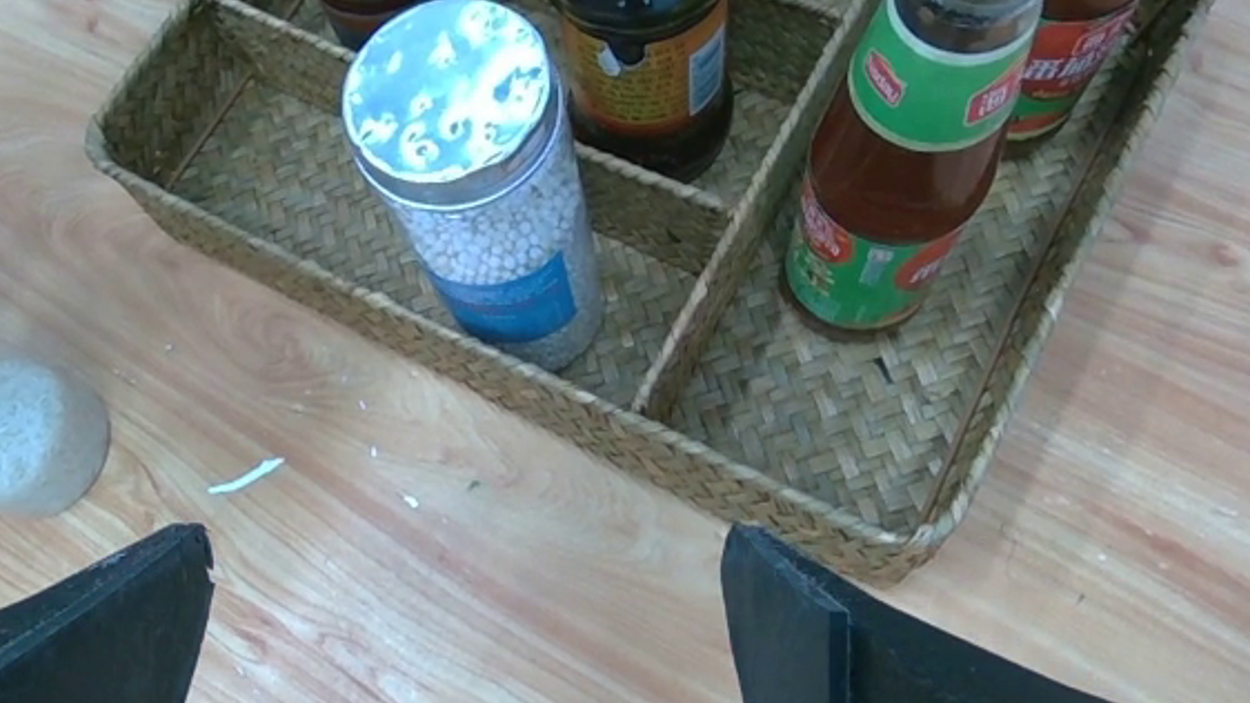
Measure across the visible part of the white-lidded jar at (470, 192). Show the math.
True span: about 5.3 cm
Endpoints: (396, 217), (575, 158)
Span in the image = sqrt((575 - 396)^2 + (217 - 158)^2) = 188 px
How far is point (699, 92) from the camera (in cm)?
34.0
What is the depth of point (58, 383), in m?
0.388
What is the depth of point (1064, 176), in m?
0.365
